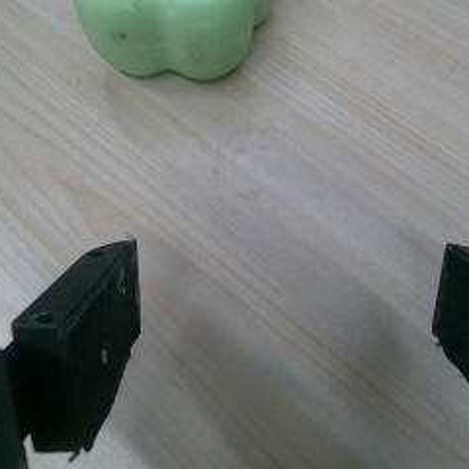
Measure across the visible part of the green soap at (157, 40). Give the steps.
True span: about 4.8 cm
Edge pixels: (88, 40), (251, 40)
Span in pixels = 251 - 88 = 163 px
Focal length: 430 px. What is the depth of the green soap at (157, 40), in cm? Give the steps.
Depth = focal length * true span / span in pixels = 430 * 4.8 / 163 = 12.7 cm
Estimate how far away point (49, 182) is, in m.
0.13
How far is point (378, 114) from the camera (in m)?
0.14
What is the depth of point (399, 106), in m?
0.14
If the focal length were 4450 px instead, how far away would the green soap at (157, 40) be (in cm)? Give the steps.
Depth = focal length * true span / span in pixels = 4450 * 4.8 / 163 = 131.0 cm
